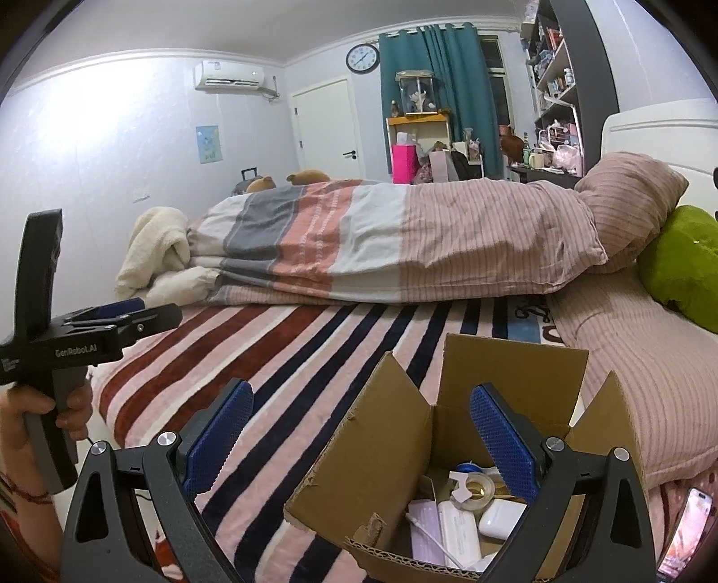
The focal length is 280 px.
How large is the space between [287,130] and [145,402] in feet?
11.78

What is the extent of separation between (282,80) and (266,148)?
1.11m

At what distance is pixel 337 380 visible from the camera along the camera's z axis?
0.43 meters

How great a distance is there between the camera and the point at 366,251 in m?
0.60

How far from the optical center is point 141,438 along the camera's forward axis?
31.8 centimetres

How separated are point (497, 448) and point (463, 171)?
213.5cm

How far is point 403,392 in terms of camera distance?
21.3cm

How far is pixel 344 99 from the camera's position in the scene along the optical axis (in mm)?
2591

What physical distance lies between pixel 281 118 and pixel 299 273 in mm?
3272

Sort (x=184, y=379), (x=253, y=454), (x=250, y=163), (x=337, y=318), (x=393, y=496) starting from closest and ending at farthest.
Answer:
(x=393, y=496), (x=253, y=454), (x=184, y=379), (x=337, y=318), (x=250, y=163)

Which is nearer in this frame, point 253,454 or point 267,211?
point 253,454

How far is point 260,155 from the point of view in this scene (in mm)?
2693

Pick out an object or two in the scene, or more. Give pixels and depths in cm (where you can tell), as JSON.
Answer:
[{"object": "open cardboard box", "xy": [382, 453], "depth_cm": 17.4}, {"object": "striped bed blanket", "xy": [287, 359], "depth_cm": 49.3}, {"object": "tape roll", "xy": [477, 489], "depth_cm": 20.9}, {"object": "white power bank", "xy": [460, 534]}, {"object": "phone", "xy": [687, 534]}, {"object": "white earbud case", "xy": [501, 518], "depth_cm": 17.7}]

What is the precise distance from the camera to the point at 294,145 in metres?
3.12

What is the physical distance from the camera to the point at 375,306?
63.9 centimetres

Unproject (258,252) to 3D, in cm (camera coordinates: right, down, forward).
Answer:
(-26.6, -14.3, 69.2)

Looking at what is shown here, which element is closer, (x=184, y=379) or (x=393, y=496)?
(x=393, y=496)

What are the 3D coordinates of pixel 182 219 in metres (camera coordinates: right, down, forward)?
(-0.616, -0.304, 0.796)
